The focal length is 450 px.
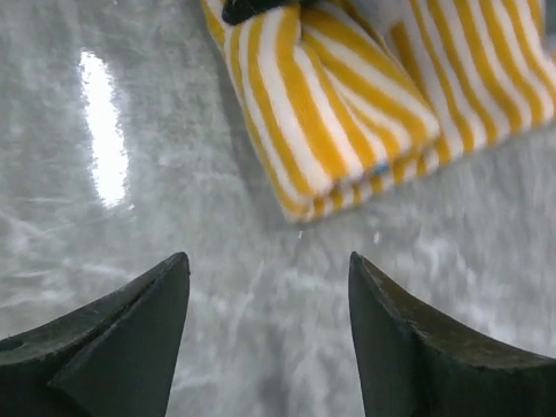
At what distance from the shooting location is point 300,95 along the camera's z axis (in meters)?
0.22

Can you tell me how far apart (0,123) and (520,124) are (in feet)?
1.03

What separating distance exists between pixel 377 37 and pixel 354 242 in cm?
12.1

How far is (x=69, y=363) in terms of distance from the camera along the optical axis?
69 mm

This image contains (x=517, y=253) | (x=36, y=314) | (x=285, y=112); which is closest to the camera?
(x=285, y=112)

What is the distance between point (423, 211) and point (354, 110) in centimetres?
8.8

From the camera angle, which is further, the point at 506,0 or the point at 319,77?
the point at 506,0

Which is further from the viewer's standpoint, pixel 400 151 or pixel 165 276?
pixel 400 151

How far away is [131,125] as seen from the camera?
26.2 centimetres

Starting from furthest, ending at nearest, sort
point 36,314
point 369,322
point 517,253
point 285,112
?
point 517,253
point 36,314
point 285,112
point 369,322

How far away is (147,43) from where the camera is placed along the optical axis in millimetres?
265

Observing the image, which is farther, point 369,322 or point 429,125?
point 429,125

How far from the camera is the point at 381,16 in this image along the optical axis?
0.27 meters

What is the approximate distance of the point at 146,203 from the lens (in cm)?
26.1

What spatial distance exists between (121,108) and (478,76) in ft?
0.71

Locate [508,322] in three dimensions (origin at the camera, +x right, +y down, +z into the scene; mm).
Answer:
(146, 72, 282)

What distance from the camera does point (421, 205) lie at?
278 mm

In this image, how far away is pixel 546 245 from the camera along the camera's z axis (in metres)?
0.29

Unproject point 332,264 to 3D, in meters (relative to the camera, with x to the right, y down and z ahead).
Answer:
(0.033, 0.034, 0.271)

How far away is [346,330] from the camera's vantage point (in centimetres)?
27.0

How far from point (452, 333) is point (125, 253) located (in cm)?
21.3

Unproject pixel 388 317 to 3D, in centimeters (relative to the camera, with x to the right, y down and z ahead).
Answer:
(2.3, 2.2, 9.1)

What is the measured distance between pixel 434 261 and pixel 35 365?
0.828 feet
